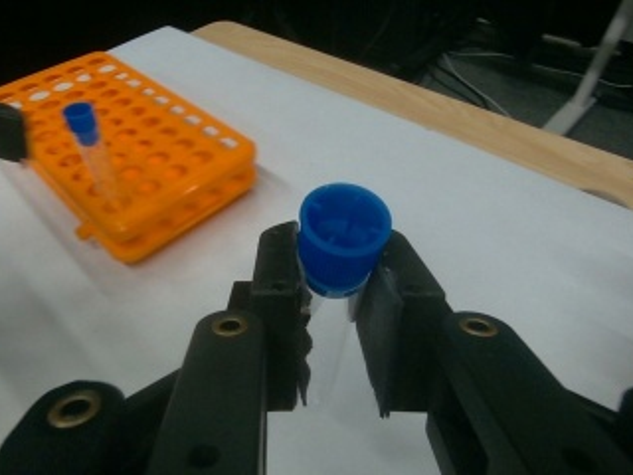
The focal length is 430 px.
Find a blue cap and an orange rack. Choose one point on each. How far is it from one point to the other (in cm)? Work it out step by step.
Blue cap: at (343, 214), depth: about 8.5 cm
Orange rack: at (180, 155), depth: about 31.1 cm
Difference across the image: about 10.3 cm
Depth difference = 31.1 - 8.5 = 22.6 cm
Distance = sqrt(difference across the image^2 + depth difference^2) = sqrt(10.3^2 + 22.6^2) = 24.8 cm
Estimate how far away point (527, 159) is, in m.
0.394
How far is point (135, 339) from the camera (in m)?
0.264
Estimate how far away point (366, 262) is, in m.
0.080
